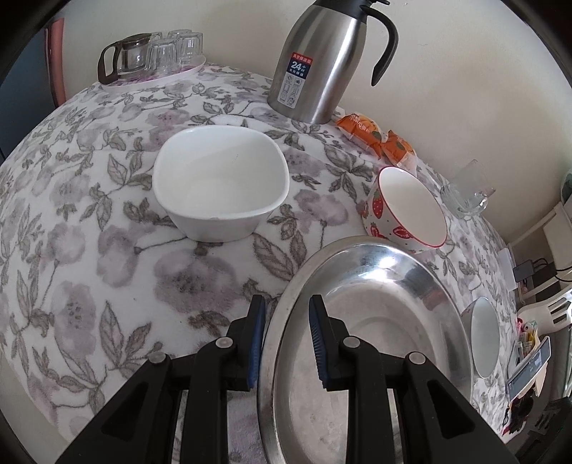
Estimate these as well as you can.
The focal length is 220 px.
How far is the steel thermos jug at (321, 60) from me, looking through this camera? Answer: 236 mm.
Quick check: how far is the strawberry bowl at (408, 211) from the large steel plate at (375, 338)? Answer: 198 mm.
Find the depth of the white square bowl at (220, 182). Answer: 230 mm.
